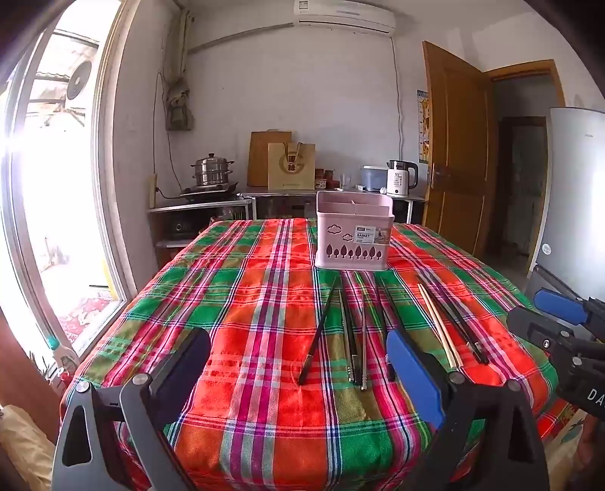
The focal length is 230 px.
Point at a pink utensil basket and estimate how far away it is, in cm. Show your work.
Position in the image: (354, 222)
Endpoints: (317, 230), (390, 232)
Apparent size = √((390 - 317)² + (232 - 230)²) = 73 px
Real size ≈ 13.8 cm
Depth = focal length × real size / apparent size = 230 × 13.8 / 73 = 43.5 cm
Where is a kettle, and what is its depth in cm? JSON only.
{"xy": [397, 178], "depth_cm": 129.0}
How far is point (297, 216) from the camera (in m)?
1.70
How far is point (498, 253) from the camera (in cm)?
236.9
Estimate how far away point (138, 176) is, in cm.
111.9
